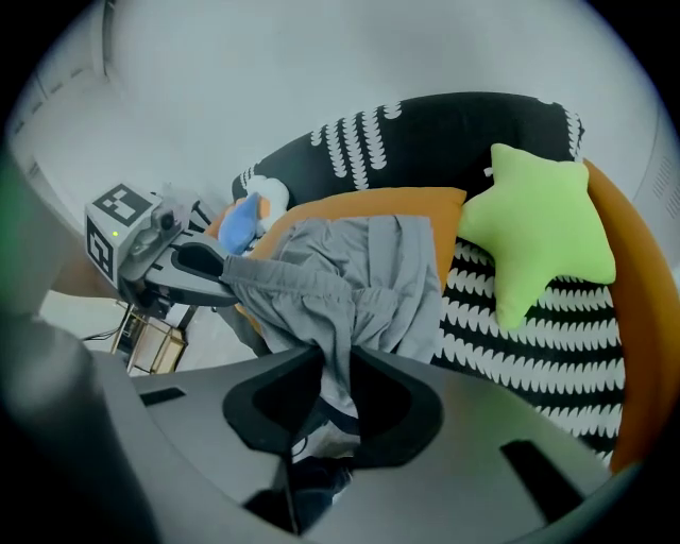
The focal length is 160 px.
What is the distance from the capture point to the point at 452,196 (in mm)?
235

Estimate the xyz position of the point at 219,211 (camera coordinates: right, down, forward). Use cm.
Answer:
(-130.4, -62.6, 143.2)

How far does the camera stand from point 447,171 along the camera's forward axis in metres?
0.321

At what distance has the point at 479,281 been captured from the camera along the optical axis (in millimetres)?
231

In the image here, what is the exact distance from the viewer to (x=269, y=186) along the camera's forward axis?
63.8cm

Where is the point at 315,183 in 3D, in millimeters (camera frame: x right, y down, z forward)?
(-96, -334, 568)

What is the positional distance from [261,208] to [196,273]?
26.64 inches

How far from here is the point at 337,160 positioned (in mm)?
465

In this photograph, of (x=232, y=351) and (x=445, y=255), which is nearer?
(x=445, y=255)

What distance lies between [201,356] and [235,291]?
1.517 metres

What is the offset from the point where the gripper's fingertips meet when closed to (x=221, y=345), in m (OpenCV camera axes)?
(-0.873, 0.514, 0.854)

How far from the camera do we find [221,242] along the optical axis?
636 millimetres

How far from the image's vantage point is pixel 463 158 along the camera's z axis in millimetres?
281

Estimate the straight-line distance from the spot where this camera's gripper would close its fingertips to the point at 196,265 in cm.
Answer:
19.0

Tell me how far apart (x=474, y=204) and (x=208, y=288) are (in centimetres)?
40.7

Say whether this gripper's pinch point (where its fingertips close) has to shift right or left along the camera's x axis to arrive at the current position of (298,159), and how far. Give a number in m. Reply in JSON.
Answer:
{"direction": "left", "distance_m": 0.155}

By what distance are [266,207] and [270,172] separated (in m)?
0.169

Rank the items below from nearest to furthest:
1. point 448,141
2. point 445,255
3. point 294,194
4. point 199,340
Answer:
point 445,255 → point 448,141 → point 294,194 → point 199,340

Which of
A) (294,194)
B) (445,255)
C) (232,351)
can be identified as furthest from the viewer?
(232,351)

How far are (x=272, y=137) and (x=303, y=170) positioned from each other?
0.845 ft

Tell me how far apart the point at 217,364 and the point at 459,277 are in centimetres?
141.0

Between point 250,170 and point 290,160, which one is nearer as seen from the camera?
point 290,160

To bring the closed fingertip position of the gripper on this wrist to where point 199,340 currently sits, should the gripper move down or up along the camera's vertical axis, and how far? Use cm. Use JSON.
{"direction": "down", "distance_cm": 60.1}

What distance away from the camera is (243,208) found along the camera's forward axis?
2.106 ft

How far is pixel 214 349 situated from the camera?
0.973 meters

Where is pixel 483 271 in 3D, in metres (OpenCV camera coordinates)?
(0.266, 0.003, 0.236)

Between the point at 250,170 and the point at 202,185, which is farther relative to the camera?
the point at 202,185
